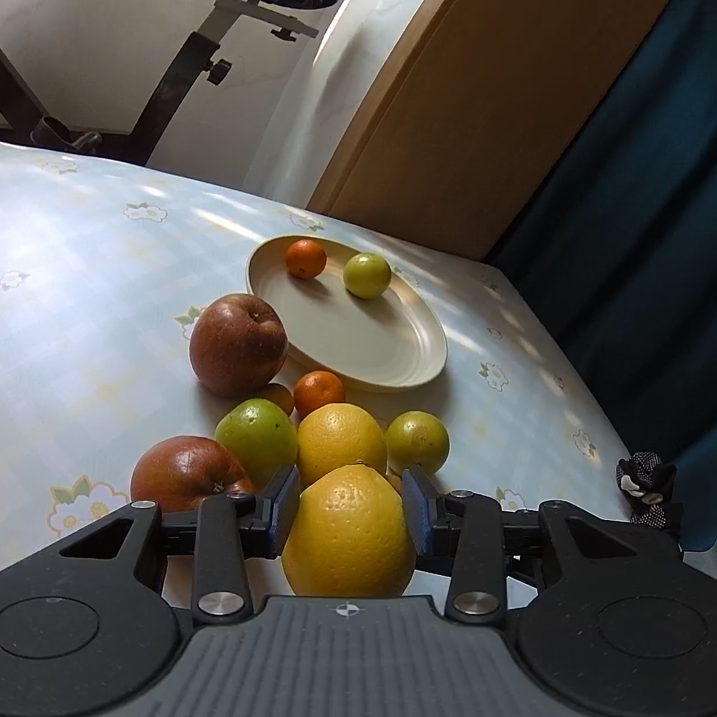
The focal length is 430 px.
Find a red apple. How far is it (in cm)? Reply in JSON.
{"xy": [239, 343], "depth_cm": 24.9}
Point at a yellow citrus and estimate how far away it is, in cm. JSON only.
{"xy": [348, 547], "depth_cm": 13.8}
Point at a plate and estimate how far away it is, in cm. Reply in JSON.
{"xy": [386, 343], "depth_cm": 40.5}
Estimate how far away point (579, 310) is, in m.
0.66
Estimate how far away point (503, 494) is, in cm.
34.2
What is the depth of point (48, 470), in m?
0.19
